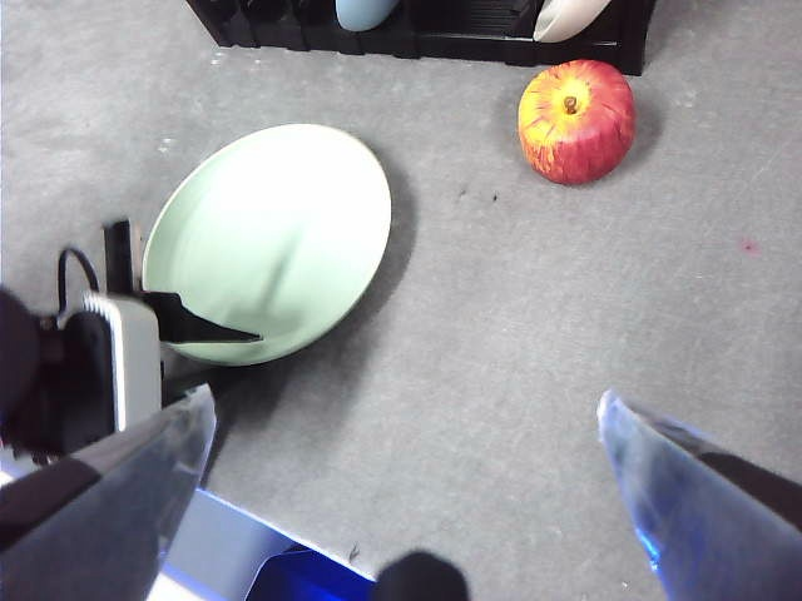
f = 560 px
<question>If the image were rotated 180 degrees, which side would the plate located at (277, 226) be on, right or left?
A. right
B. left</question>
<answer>A</answer>
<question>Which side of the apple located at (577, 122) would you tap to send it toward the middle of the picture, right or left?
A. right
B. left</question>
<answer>A</answer>
